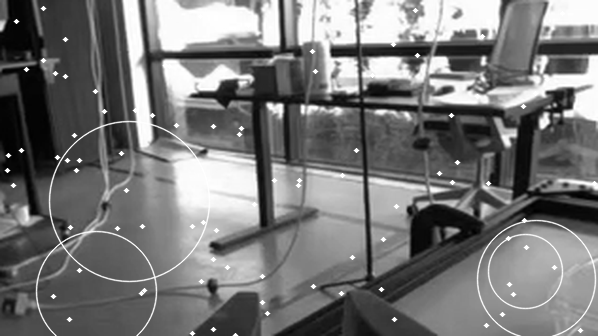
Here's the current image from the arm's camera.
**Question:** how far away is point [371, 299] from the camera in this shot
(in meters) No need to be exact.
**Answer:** 0.1

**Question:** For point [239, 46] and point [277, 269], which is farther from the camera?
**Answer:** point [239, 46]

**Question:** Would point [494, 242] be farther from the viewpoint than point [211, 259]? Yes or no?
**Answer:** No.

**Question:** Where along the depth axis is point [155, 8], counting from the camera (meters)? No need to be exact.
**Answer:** 5.2

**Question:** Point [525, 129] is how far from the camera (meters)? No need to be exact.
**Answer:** 2.3

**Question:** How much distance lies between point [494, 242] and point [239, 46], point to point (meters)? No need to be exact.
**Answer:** 4.1

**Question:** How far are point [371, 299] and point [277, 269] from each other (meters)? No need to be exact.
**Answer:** 2.7

